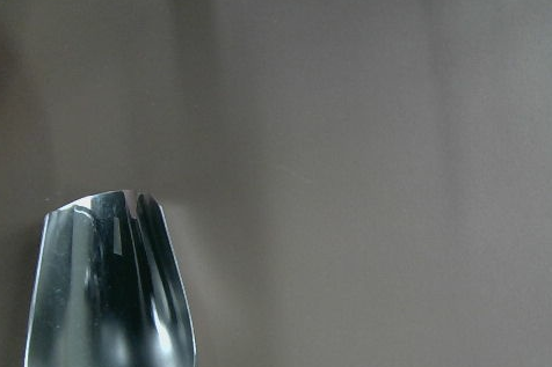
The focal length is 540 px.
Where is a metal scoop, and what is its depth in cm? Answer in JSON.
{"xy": [110, 359], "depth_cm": 30.1}
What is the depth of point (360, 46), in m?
0.321
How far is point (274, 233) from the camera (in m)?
0.329
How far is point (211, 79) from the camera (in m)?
0.324
